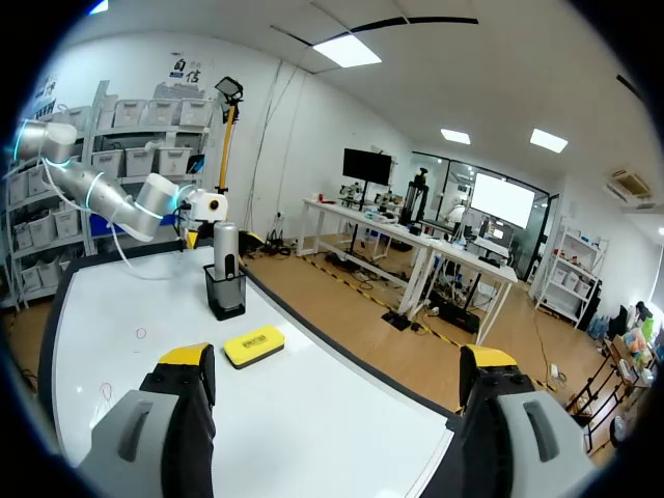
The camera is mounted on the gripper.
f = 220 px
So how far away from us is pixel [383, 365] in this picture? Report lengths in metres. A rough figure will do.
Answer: 1.33 metres.
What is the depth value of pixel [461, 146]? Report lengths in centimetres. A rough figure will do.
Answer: 413 centimetres.
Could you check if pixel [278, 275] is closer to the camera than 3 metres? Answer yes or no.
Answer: Yes.
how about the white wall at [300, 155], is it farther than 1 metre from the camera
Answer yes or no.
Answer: Yes.
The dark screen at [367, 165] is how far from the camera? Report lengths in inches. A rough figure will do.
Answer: 94 inches.
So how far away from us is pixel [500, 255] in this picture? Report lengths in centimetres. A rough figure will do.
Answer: 149 centimetres.
